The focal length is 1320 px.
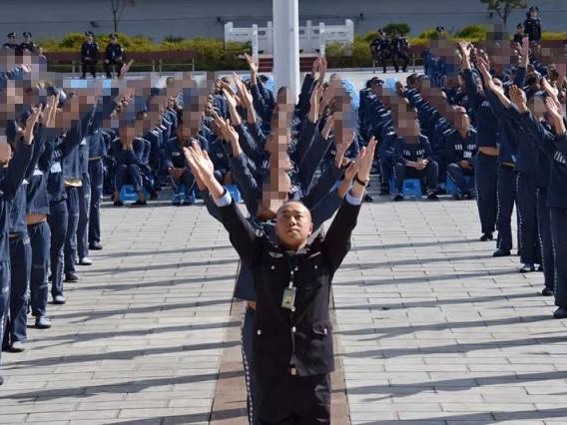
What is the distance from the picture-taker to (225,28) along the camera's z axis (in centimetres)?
5637

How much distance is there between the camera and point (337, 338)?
12.0 m

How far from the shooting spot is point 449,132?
20.7 metres

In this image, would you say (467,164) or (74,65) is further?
(74,65)

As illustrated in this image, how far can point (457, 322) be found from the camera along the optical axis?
41.3 ft

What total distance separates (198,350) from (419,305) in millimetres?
2656

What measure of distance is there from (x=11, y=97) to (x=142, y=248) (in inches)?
183

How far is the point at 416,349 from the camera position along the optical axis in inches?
456

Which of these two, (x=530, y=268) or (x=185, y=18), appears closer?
(x=530, y=268)

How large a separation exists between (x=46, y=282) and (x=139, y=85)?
7164 mm

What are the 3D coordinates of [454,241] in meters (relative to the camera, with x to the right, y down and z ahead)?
(2.16, 0.37, 16.68)

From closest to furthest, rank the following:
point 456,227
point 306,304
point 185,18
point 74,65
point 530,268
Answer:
point 306,304
point 530,268
point 456,227
point 74,65
point 185,18

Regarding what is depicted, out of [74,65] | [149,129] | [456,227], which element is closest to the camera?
[456,227]

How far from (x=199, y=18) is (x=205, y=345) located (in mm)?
53017

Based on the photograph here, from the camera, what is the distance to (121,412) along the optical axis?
32.5ft

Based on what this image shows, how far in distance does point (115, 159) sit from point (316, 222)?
1196 centimetres

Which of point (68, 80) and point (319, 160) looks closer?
point (319, 160)

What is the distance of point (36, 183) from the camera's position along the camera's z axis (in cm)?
1200

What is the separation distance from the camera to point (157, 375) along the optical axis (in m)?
11.0

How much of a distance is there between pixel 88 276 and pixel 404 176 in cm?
687

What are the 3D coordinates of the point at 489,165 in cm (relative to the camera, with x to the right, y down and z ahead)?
(254, -58, 1624)

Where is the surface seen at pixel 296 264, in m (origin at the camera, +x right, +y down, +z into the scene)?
(0.07, 0.29, 7.34)

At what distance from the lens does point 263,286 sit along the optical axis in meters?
7.40
